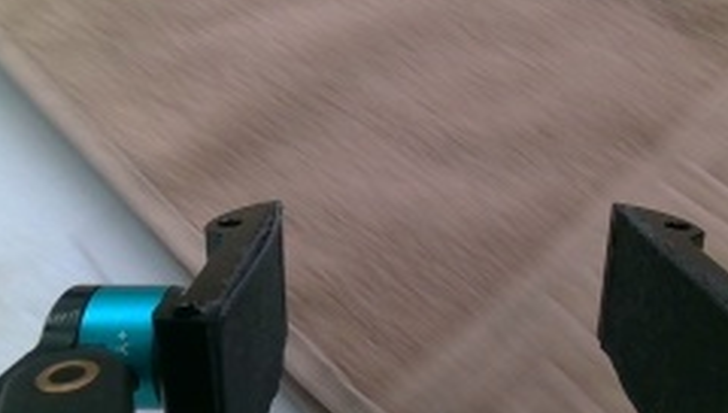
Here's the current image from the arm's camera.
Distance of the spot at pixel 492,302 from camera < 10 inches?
yep

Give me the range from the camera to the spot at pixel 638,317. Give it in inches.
The camera is 3.6 inches from the spot at pixel 638,317.

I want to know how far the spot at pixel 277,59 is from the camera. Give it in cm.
I'd estimate 19.4 centimeters.

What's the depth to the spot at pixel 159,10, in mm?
The depth is 205 millimeters.

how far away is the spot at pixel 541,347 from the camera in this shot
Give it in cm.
14.4 centimeters from the camera.

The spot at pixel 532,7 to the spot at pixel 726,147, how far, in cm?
Around 7.3 centimeters, point to point.

